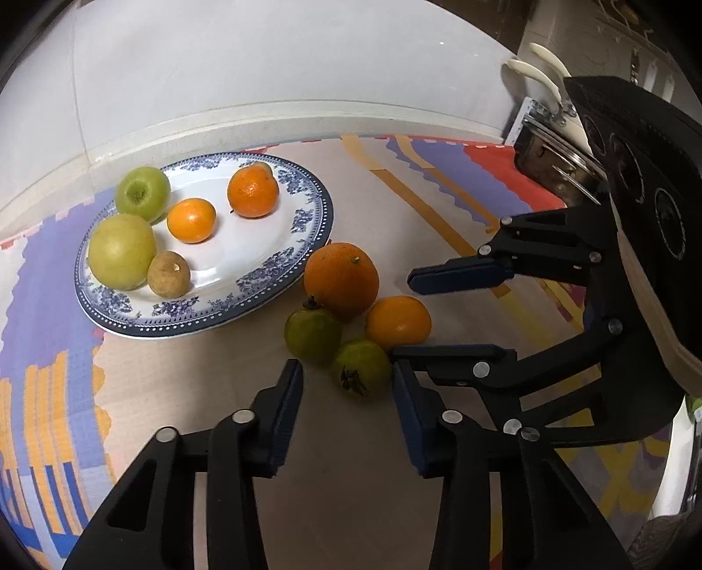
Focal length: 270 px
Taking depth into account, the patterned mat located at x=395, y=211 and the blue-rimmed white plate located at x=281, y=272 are 133 mm apart.
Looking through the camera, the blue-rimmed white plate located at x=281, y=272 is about 153 mm away.
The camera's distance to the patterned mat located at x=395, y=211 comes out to 235 mm.
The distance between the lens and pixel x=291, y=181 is 221 mm.
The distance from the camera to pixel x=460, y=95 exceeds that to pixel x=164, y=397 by 225 mm.
